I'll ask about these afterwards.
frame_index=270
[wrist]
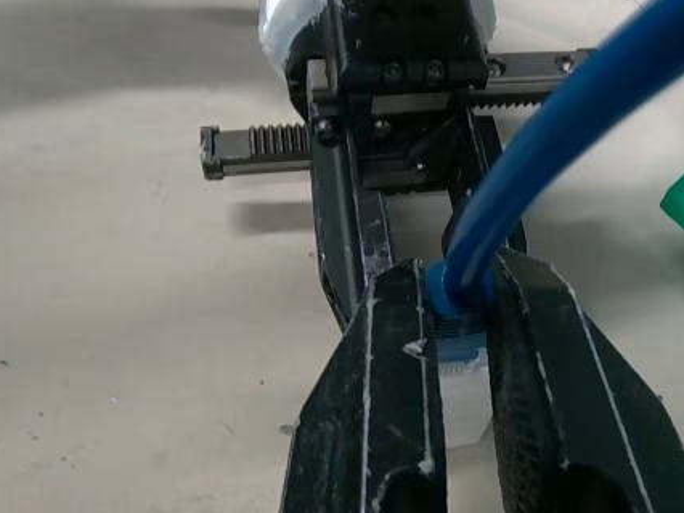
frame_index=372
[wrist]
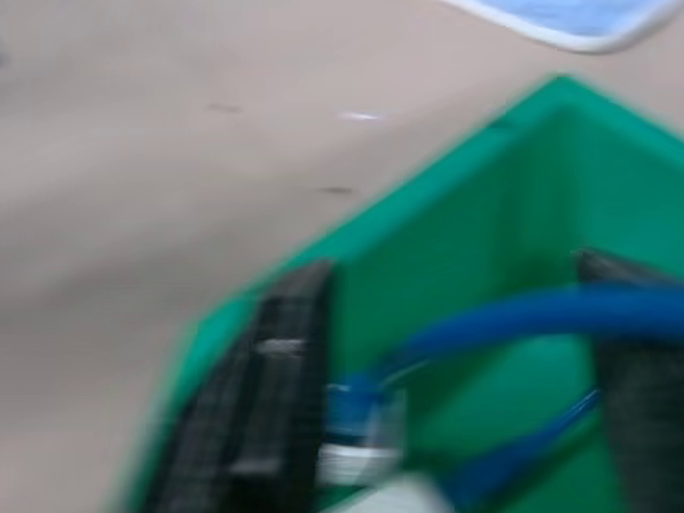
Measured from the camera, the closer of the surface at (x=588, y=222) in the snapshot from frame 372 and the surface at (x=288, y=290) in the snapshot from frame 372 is the surface at (x=288, y=290) in the snapshot from frame 372.
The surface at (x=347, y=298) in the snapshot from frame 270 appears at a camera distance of 12.6 cm.
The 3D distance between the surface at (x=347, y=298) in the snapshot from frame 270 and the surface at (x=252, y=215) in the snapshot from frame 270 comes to 6.9 cm.
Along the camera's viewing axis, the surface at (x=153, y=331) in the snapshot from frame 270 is 16.0 cm out.
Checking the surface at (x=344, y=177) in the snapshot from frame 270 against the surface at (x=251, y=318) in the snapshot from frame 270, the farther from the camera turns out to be the surface at (x=251, y=318) in the snapshot from frame 270.
